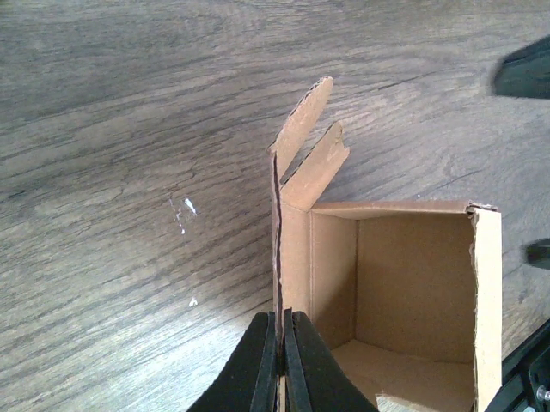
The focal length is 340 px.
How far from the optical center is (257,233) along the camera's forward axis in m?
0.241

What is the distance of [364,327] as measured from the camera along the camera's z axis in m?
0.254

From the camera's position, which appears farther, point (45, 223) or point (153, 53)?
point (153, 53)

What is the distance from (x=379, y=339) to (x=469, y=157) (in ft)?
0.687

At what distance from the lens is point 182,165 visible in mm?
221

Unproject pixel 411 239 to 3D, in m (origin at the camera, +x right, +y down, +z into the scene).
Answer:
(0.088, 0.021, 0.224)

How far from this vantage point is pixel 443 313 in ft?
0.681

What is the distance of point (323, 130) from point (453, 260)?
0.133 meters

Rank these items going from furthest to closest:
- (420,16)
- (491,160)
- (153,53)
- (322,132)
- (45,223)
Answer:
(491,160), (420,16), (322,132), (153,53), (45,223)

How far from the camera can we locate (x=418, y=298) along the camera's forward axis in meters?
0.220

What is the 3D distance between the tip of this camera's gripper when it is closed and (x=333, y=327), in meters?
0.169

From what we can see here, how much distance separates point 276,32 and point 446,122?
0.185 metres

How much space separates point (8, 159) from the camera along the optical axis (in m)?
0.183

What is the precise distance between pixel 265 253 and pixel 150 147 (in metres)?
0.106

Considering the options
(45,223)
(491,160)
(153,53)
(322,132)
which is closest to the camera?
(45,223)

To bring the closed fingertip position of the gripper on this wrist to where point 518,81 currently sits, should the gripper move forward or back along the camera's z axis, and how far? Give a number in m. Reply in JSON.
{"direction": "forward", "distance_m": 0.022}

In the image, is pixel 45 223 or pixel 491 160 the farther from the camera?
pixel 491 160

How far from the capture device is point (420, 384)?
190mm

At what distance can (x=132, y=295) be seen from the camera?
0.677 feet

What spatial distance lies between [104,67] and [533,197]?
437mm

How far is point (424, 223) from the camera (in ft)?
0.710

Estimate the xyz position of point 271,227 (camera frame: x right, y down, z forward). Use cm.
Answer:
(-0.5, 1.4, 24.5)

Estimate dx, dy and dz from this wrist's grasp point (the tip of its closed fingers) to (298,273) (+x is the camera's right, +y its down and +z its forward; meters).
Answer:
(0.013, 0.009, 0.134)

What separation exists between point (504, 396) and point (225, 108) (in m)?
0.389

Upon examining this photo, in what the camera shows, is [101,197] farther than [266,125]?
No

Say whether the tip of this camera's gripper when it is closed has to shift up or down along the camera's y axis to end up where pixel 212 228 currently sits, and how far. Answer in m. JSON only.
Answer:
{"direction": "up", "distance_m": 0.021}

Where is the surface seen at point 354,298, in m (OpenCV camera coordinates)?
(0.059, 0.069, 0.261)
